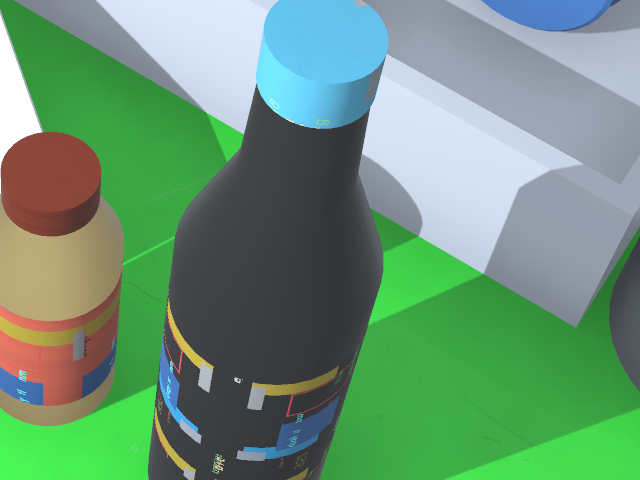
The camera sees pixel x=368, y=155 at a depth of 0.63 m.
Between pixel x=225, y=398 and pixel x=373, y=83, the nearer to the camera turns out to be pixel x=373, y=83.
The bottle @ x=276, y=263 is at a depth of 0.43 m.
